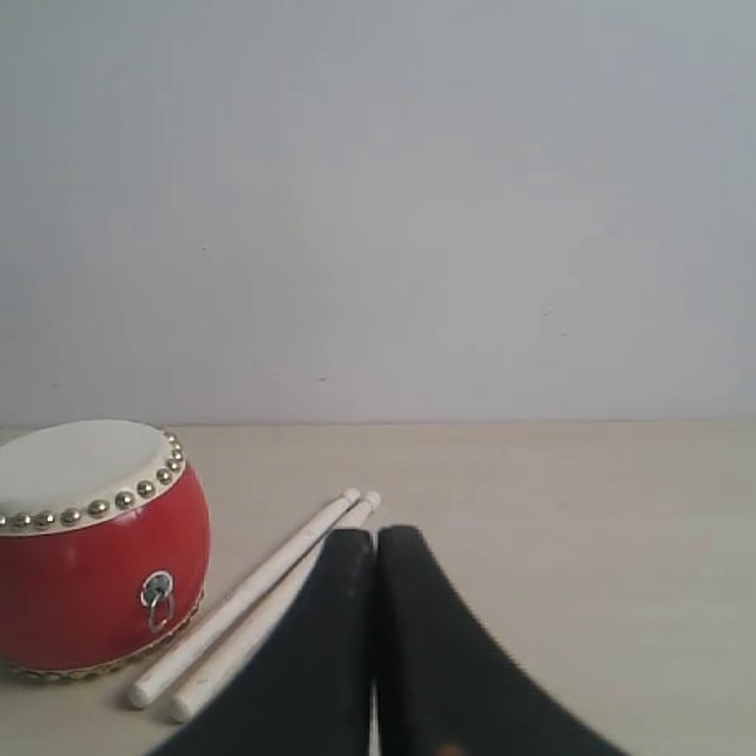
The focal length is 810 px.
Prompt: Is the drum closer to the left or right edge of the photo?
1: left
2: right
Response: 1: left

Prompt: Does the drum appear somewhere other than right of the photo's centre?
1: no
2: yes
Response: 2: yes

